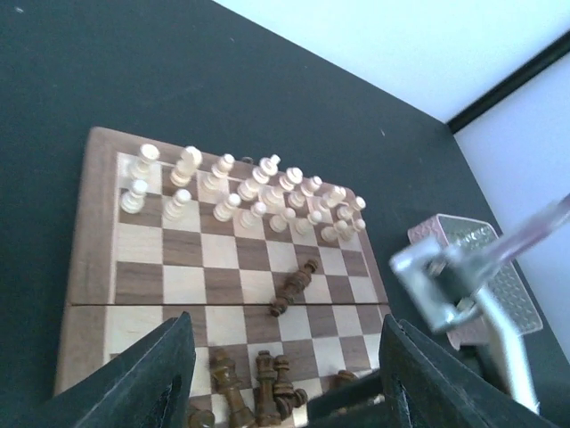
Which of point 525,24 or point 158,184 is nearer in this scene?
point 158,184

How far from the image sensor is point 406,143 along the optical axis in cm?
66.0

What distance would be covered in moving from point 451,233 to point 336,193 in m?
0.312

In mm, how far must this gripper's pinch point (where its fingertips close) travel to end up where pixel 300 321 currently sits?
203

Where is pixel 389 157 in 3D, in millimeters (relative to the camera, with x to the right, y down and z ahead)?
(175, -100, 590)

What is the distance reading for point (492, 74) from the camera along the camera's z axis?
779mm

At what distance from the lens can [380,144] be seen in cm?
59.3

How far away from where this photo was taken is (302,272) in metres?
0.299

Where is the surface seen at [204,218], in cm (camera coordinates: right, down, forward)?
(-6.7, 0.2, 28.7)

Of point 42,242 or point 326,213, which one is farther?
point 326,213

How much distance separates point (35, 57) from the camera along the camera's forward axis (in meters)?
0.299

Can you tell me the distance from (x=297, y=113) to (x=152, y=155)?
11.13 inches

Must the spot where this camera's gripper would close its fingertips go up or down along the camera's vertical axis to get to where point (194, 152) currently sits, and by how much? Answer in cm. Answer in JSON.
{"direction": "up", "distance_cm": 8.2}

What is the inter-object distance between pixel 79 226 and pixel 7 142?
93 mm

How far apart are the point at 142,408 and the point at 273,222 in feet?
0.846

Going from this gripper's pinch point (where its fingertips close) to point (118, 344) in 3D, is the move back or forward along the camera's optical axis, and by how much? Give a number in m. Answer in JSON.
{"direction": "forward", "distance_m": 0.112}

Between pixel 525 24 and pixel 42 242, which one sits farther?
pixel 525 24

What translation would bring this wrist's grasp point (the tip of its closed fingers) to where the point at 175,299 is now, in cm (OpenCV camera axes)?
(-7.8, 2.4, 14.5)

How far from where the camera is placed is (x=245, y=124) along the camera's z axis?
1.364 ft

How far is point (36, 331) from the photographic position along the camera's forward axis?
0.686 feet

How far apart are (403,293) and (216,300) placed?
26.3 cm

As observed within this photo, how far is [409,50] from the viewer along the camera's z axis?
68.8 cm

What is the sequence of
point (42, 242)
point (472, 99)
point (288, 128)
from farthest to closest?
point (472, 99), point (288, 128), point (42, 242)

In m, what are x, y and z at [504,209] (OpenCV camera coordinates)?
(0.487, -0.015, 0.772)

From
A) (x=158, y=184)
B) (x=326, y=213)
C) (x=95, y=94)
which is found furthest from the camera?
(x=326, y=213)

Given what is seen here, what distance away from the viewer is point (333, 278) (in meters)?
0.337

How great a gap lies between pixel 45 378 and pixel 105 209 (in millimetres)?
109
